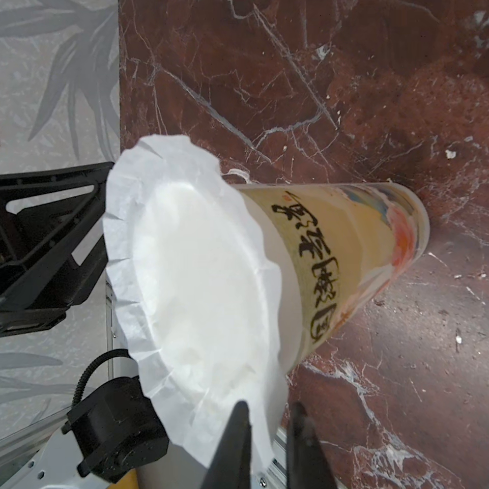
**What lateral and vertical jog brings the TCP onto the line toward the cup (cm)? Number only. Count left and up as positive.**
-3.3, 1.7

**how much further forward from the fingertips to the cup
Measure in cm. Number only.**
6.6

